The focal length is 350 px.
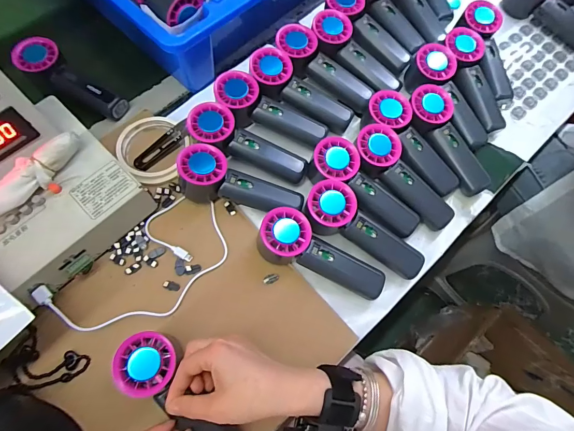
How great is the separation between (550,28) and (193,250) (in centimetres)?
66.0

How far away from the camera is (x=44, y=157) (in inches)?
14.47

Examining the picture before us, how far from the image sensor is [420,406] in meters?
0.31

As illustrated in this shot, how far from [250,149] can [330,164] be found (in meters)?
0.10

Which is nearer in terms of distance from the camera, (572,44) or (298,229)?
(298,229)

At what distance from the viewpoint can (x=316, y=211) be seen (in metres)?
0.41

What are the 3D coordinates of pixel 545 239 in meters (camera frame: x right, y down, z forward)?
(0.478, 0.045, 0.656)

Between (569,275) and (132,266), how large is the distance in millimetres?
731

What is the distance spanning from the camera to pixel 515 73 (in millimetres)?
564

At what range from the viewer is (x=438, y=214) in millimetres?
445

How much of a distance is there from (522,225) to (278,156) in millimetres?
520

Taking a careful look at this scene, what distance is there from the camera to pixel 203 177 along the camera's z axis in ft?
1.35

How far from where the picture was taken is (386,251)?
0.42m

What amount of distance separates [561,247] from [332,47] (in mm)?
537

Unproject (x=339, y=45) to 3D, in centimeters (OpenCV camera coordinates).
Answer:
(7.4, -24.2, 50.5)

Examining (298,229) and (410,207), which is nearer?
(298,229)

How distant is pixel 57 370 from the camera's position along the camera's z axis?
372 mm

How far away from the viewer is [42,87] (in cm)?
50.5

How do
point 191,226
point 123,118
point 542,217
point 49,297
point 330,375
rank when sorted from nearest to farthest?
point 330,375 < point 49,297 < point 191,226 < point 123,118 < point 542,217

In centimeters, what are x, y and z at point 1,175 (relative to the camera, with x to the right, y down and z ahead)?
(-30.6, -4.3, 38.0)

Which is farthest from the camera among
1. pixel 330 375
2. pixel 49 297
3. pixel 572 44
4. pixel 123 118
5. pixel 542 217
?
pixel 542 217

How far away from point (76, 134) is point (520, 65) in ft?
2.14

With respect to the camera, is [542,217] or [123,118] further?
[542,217]
